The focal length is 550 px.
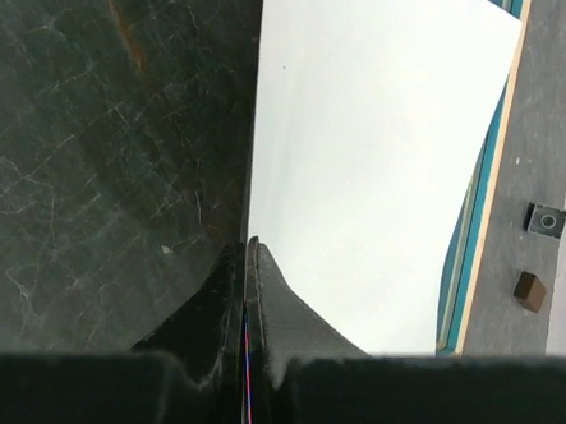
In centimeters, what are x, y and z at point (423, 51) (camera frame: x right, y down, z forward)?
(8.8, -10.2, 35.1)

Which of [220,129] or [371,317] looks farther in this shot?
[371,317]

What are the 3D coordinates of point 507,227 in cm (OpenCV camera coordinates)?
(22.0, 1.5, 55.5)

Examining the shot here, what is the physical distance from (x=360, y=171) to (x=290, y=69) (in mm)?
89

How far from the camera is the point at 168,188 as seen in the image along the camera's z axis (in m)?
0.241

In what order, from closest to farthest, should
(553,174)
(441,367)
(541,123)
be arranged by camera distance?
(441,367), (541,123), (553,174)

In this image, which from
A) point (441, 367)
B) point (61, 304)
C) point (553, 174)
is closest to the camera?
point (441, 367)

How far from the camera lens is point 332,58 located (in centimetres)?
29.3

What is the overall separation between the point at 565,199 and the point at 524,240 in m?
0.128

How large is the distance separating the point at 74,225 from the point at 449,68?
0.273 metres

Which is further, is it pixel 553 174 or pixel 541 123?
pixel 553 174

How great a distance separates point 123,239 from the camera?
231 mm

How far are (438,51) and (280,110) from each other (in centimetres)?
14.7

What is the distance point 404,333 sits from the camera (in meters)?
0.424

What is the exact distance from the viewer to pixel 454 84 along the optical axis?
38.4cm

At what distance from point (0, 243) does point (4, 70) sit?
0.061m

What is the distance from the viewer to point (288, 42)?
0.266 metres

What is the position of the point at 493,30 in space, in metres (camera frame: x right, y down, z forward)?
(0.152, -0.132, 0.403)

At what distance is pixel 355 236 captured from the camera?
13.73 inches

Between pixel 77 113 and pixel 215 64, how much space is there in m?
0.069

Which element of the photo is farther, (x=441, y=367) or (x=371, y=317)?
(x=371, y=317)

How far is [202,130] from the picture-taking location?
24.8cm

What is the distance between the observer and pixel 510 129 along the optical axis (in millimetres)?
499
